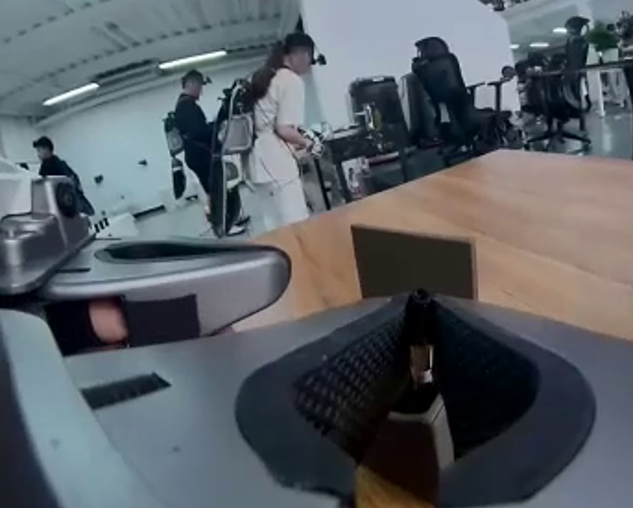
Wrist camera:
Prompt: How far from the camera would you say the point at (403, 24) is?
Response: 261.5 cm

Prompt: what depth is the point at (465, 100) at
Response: 152.1 cm

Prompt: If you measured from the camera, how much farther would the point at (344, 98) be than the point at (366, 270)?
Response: 250.7 cm

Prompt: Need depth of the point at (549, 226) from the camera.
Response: 32.3 cm

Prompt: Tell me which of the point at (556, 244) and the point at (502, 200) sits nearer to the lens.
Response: The point at (556, 244)

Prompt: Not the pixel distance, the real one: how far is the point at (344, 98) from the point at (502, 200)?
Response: 270.8 cm

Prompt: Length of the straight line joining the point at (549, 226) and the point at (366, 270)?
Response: 34.4 cm

